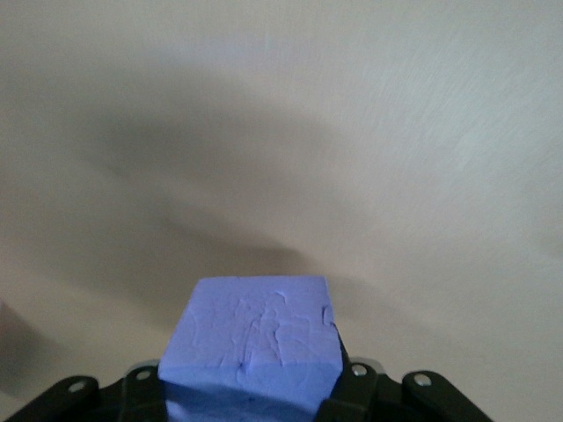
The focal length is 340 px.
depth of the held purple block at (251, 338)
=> The held purple block at (251, 338) sits about 4.5 in away.
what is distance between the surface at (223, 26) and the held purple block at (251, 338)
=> Looks like 5.6 in.
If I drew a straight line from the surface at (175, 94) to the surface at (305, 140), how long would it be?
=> They're about 2.8 in apart.
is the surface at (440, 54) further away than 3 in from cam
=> yes
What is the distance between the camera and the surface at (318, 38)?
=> Around 6.4 in.
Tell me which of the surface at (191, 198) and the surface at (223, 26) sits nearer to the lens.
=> It's the surface at (223, 26).
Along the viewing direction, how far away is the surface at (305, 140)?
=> About 7.0 in from the camera.
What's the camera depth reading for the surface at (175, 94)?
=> It's roughly 6.9 in from the lens.
